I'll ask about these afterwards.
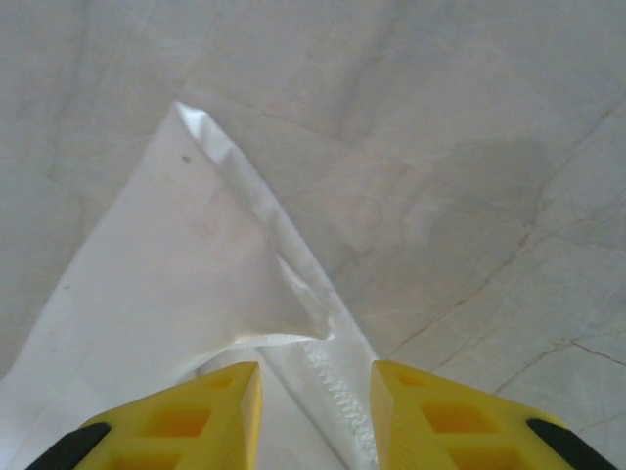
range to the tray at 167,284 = 15.1 centimeters
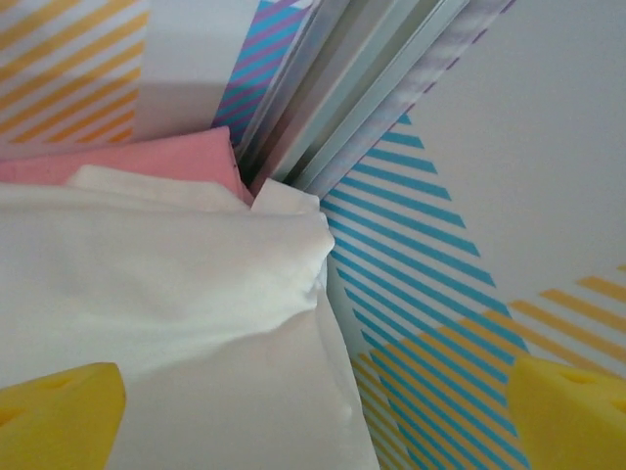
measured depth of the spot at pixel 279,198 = 20.2 centimeters
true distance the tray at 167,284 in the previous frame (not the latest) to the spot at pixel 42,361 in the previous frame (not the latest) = 9.8 centimeters
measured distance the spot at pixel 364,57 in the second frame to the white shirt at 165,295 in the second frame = 12.8 centimeters
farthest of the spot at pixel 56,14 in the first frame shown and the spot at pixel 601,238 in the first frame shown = the spot at pixel 56,14 in the first frame shown
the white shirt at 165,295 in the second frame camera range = 16.0 centimeters
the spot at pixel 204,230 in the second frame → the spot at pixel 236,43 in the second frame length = 8.1 centimeters
